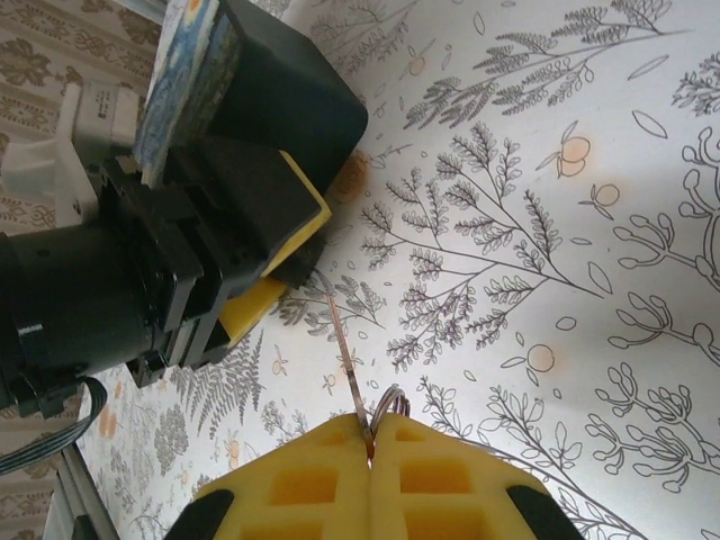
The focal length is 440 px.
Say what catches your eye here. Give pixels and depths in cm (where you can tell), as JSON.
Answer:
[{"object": "blue-and-yellow painted tin", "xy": [180, 78], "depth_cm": 24.6}, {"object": "key", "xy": [344, 350]}]

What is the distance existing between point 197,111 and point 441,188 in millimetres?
124

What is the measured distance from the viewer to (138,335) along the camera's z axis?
15.5 cm

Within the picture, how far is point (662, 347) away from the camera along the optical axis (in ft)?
0.383

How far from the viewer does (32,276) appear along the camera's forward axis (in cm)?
13.5

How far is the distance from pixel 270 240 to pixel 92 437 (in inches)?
21.27

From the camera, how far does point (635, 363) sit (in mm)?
121

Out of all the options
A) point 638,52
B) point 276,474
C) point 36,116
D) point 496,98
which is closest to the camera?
point 276,474

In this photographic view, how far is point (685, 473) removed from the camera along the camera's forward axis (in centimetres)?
10.8

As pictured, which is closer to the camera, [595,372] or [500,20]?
[595,372]

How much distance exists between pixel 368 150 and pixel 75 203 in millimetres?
134

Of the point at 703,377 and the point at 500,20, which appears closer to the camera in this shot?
the point at 703,377

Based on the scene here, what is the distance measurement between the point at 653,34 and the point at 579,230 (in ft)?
0.206

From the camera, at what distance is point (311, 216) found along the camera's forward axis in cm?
17.6

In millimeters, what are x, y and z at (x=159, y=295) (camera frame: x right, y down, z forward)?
(-68, 9, 146)

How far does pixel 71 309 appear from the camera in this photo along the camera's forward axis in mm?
138

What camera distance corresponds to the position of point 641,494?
0.114m

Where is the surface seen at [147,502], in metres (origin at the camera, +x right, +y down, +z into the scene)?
(-0.183, 0.198, 0.370)
